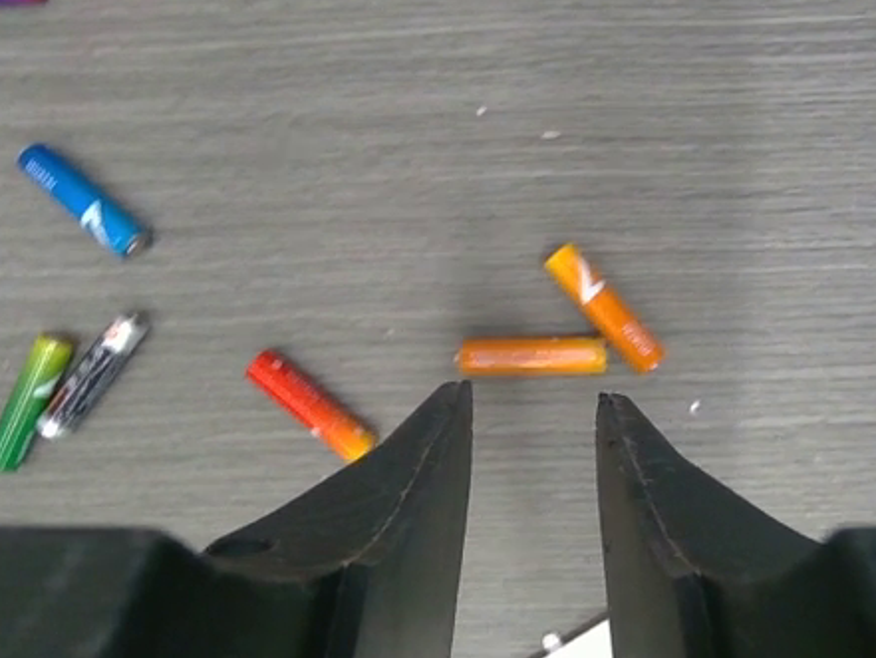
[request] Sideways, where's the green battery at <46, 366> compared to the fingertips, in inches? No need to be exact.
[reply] left by 6 in
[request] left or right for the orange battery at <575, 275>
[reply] right
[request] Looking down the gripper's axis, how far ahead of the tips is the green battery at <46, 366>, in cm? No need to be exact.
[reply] 5 cm
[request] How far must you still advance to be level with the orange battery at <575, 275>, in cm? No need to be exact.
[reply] 7 cm
